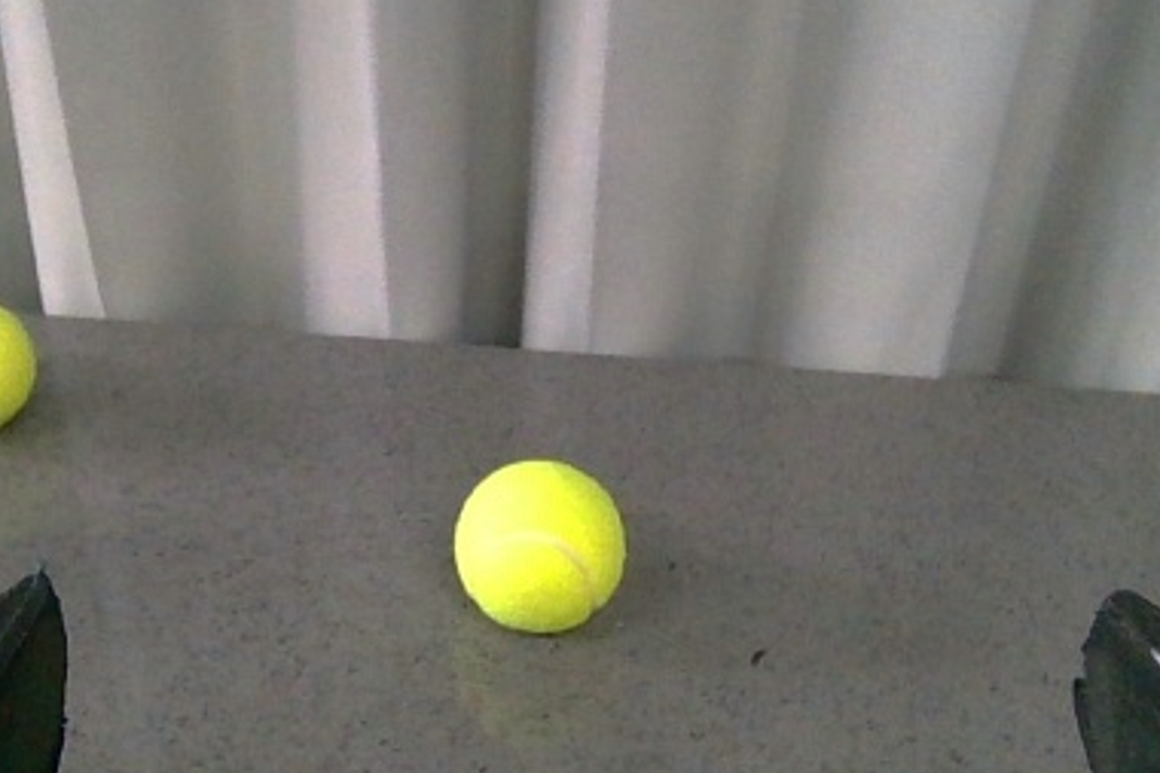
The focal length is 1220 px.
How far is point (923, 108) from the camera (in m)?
0.589
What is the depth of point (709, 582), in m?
0.511
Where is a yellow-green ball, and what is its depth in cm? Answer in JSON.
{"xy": [535, 542], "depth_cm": 45.2}
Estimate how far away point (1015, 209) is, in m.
0.639
